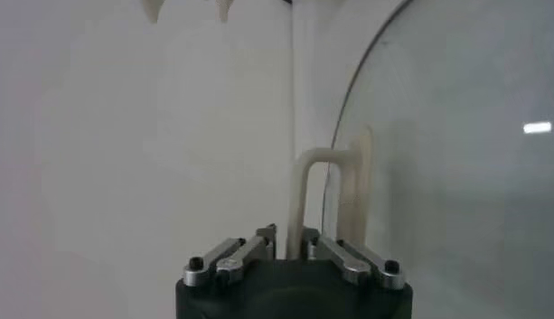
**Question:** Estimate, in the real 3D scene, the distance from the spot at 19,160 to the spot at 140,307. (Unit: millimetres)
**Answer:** approx. 339 millimetres

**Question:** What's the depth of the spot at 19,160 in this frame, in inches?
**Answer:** approx. 20 inches

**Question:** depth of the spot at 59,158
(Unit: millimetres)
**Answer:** approx. 525 millimetres

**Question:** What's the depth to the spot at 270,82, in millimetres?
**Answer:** approx. 567 millimetres

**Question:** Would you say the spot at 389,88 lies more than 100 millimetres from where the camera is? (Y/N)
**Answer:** Y

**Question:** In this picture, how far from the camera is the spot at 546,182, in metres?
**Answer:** approx. 0.12 metres

